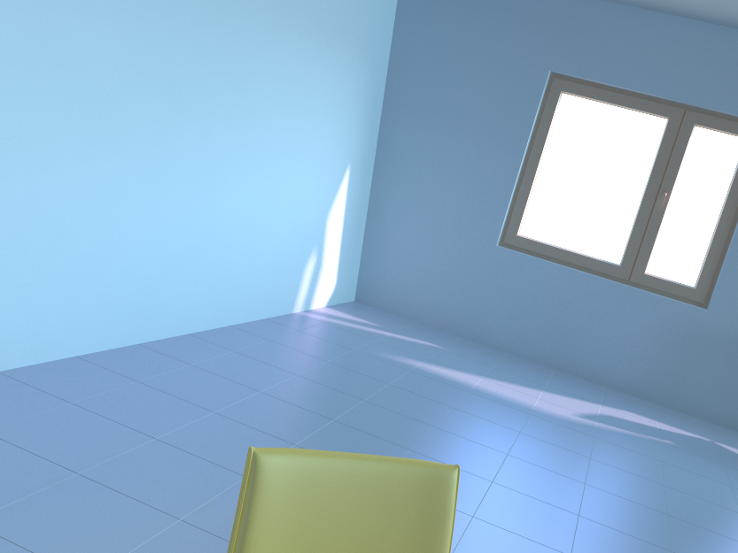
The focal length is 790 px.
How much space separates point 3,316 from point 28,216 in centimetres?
37

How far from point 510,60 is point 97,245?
3.38m

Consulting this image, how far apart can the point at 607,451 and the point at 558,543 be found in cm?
132

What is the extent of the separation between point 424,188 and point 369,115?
0.66m

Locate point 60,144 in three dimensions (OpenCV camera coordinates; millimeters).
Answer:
(-1089, -467, 2823)

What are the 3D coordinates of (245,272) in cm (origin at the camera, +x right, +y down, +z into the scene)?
(-67, -2, 431)

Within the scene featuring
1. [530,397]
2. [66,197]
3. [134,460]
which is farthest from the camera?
[530,397]

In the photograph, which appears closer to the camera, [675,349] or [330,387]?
[330,387]

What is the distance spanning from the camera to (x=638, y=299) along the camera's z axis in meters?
5.28

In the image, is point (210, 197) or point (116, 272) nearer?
point (116, 272)

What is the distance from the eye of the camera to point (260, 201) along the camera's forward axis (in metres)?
4.22

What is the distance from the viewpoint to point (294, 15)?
13.8ft

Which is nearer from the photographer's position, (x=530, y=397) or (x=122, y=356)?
(x=122, y=356)

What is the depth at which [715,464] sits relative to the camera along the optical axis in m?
4.21

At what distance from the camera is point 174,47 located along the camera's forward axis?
3.26 m

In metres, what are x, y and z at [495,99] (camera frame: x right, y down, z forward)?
(0.89, -1.25, 5.50)

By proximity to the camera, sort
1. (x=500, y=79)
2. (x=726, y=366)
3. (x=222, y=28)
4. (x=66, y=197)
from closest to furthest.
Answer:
(x=66, y=197) < (x=222, y=28) < (x=726, y=366) < (x=500, y=79)

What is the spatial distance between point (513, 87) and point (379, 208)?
1293mm

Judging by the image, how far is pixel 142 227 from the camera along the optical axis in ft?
11.1

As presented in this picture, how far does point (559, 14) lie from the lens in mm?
5325

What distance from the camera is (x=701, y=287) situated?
519cm

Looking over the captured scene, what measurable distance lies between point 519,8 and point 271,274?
258 cm

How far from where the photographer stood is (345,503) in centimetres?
115
